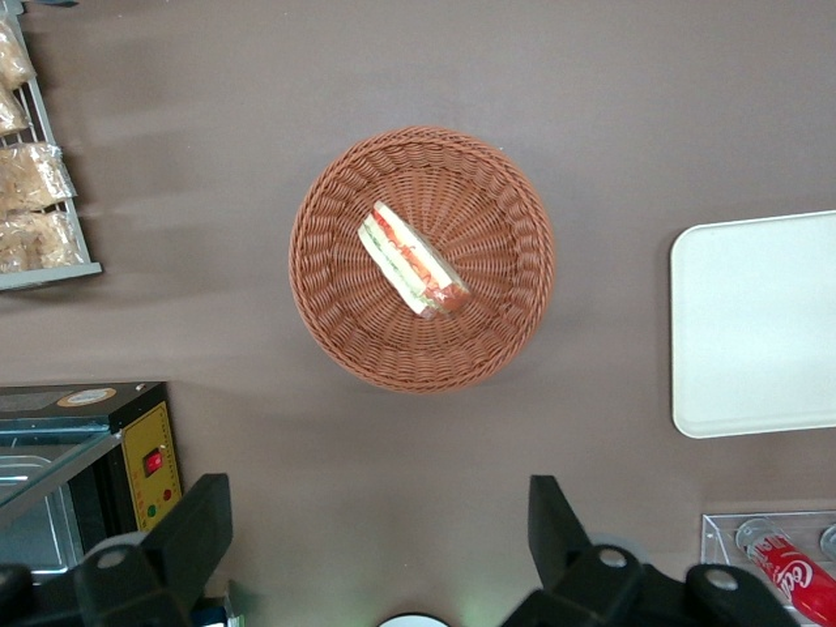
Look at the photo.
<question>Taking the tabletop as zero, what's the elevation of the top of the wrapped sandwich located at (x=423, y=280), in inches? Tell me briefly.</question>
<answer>It reaches 5.1 in.</answer>
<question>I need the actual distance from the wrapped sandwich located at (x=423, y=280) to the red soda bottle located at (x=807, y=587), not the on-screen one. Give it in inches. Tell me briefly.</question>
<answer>It's about 22.1 in.</answer>
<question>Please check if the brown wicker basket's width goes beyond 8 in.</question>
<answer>Yep</answer>
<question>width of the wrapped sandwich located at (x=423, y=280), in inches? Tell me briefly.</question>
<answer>Around 2.2 in across.</answer>
